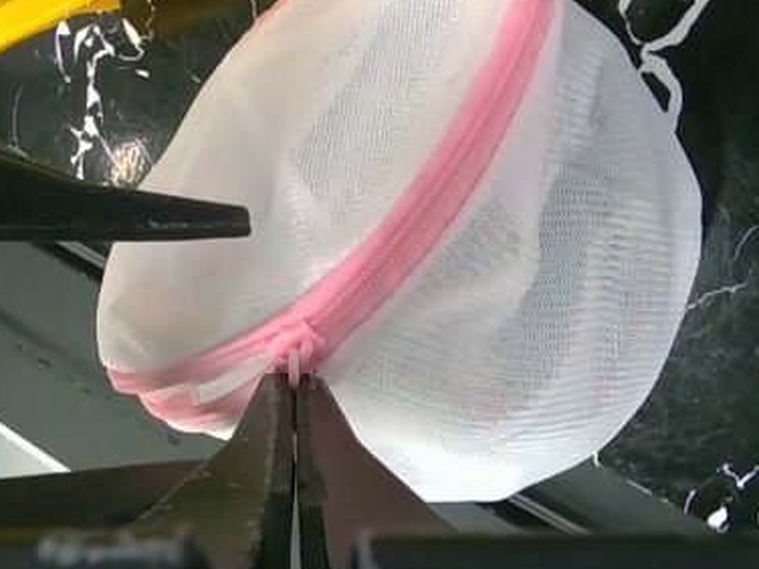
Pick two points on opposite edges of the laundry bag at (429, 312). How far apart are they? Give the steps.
Real size ≈ 12.7 cm
Edges: (255, 25), (532, 480)
Size in the image = √((532 - 255)² + (480 - 25)²) = 533 px
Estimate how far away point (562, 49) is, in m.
0.162
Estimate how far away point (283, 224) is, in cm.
15.5
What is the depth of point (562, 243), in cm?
16.8
